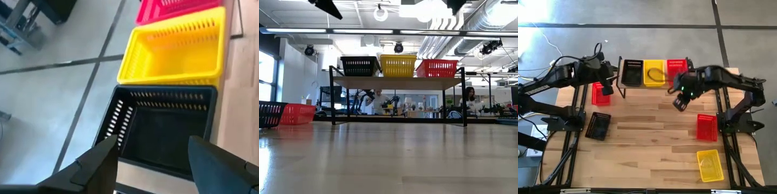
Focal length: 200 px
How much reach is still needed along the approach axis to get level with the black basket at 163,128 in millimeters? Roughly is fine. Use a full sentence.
Measured along the approach axis, the fingertips are short of the black basket at 163,128 by 178 mm.
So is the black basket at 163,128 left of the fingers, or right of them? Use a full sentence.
Relative to the end effector, the black basket at 163,128 falls on the right.
